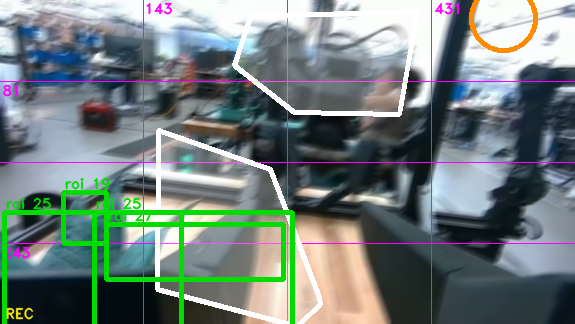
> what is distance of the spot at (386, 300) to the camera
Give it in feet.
Around 0.3 feet.
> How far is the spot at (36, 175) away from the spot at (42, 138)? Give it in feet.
Around 4.4 feet.
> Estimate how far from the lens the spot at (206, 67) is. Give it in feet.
Around 17.2 feet.
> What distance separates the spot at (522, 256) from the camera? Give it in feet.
Around 7.8 feet.
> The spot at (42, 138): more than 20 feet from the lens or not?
No.
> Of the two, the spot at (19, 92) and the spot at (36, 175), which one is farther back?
The spot at (19, 92).
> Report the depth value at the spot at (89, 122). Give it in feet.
Around 13.8 feet.
